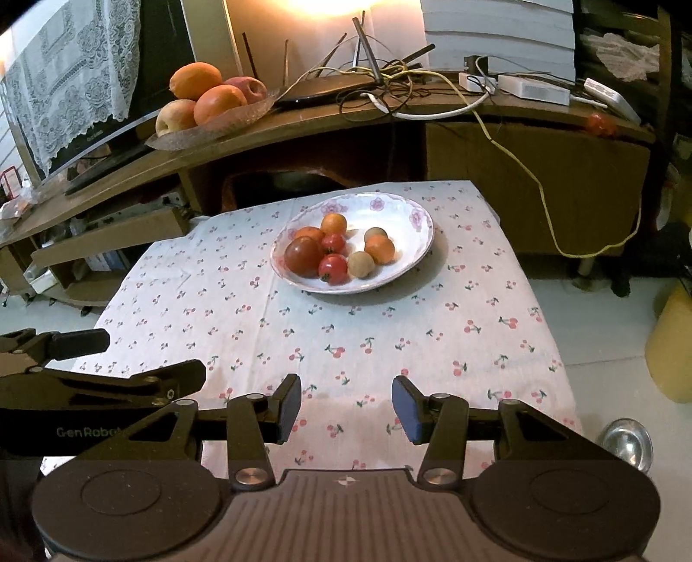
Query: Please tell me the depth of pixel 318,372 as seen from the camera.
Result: Roughly 27.3 cm from the viewpoint.
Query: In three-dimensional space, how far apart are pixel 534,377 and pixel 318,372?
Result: My estimate is 18.2 cm.
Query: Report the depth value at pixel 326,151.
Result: Roughly 52.5 cm from the viewpoint.
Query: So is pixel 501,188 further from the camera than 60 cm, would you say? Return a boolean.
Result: False
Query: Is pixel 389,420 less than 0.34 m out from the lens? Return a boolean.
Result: True
